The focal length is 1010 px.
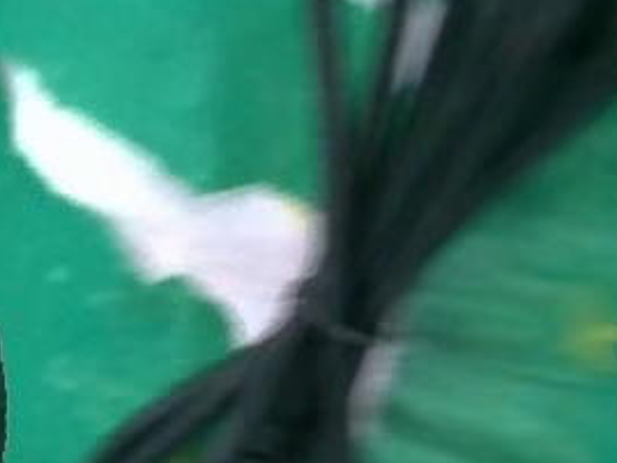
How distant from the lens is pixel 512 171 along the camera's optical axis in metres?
0.169

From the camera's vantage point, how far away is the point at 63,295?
8.54 inches

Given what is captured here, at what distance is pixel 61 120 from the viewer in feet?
0.692

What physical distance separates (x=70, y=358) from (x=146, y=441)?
0.027 metres

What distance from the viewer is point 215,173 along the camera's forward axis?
20.3cm

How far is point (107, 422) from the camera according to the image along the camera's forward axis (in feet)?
0.706

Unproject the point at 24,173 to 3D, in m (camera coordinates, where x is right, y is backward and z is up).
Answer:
(-0.062, -0.216, 0.012)

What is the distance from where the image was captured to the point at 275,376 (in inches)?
7.35

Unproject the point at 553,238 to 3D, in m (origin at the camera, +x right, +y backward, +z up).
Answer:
(0.044, -0.185, -0.002)

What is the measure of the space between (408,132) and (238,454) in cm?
6.9

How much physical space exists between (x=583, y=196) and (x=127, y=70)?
0.303 ft

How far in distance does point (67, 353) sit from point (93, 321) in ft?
0.033

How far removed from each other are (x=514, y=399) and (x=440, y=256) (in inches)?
1.20

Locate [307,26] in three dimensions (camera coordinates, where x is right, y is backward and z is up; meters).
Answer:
(-0.001, -0.190, 0.038)

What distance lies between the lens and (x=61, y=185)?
0.700 ft

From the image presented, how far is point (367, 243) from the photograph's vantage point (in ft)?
0.590

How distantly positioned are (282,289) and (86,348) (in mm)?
48

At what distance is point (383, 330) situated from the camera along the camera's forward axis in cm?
19.0
